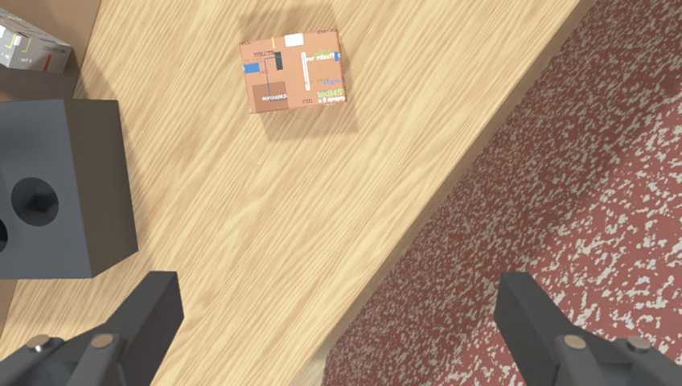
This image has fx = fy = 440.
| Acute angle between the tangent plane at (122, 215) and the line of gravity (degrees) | 0 degrees |
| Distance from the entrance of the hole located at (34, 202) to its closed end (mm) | 19 mm |
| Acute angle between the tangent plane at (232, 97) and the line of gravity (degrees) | 90 degrees |
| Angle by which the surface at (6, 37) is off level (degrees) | 1 degree |
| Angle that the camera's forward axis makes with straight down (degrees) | 12 degrees |
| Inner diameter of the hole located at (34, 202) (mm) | 29 mm |
